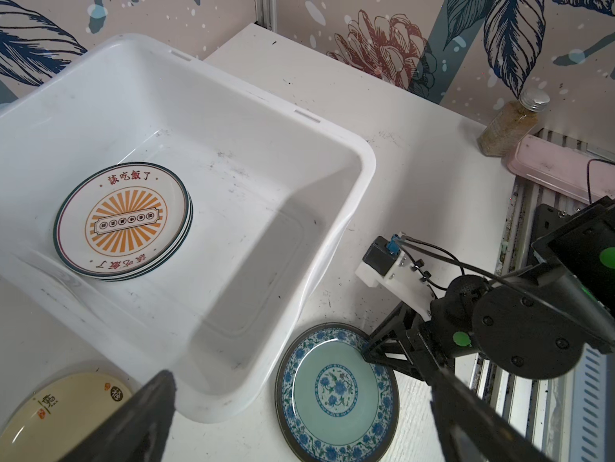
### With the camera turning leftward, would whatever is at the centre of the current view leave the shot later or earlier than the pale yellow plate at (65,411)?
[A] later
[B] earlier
[B]

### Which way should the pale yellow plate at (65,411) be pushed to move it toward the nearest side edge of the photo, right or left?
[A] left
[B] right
[A]

